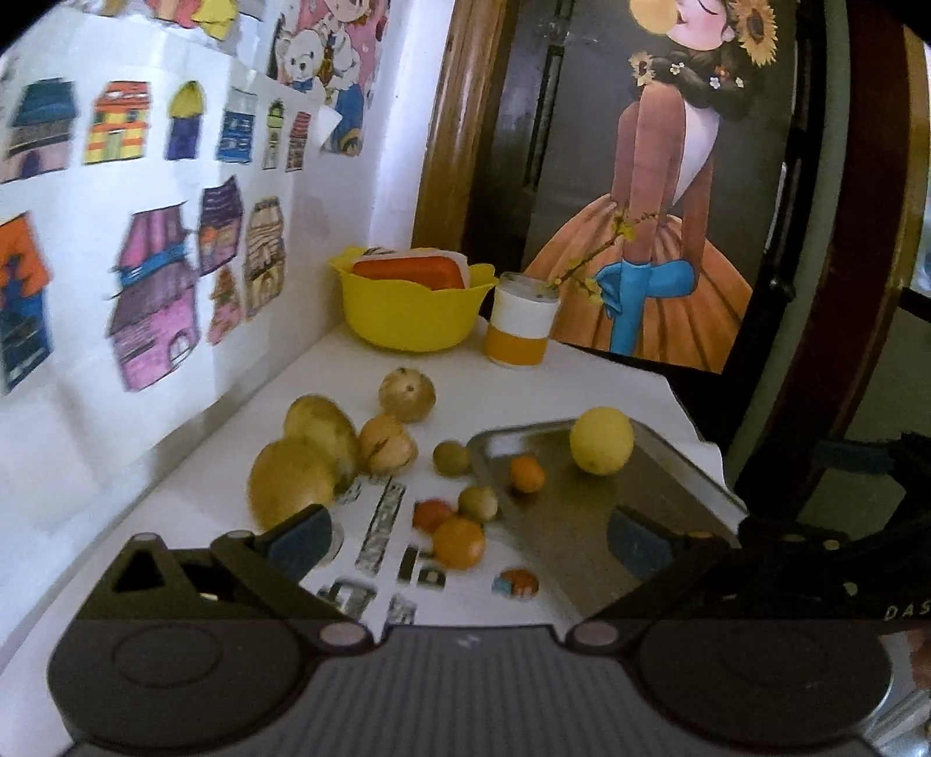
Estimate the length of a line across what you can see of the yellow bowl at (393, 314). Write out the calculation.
Physical size ≈ 16.2 cm
Opposite edges: (343, 294), (478, 311)
Size in the image = √((478 − 343)² + (311 − 294)²) = 136 px
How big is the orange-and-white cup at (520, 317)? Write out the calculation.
Physical size ≈ 11.2 cm
Opposite edges: (506, 365), (532, 279)
Size in the image = √((532 − 506)² + (365 − 279)²) = 90 px
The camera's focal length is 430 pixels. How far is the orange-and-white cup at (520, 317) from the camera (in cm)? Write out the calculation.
Distance from the camera = focal length × physical size ÷ size in the image = 430 × 11.2 ÷ 90 = 53.5 cm
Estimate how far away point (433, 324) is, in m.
0.48
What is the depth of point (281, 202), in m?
0.34
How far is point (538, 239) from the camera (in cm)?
82.3
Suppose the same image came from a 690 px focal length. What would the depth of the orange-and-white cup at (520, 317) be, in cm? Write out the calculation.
Distance from the camera = focal length × physical size ÷ size in the image = 690 × 11.2 ÷ 90 = 85.9 cm
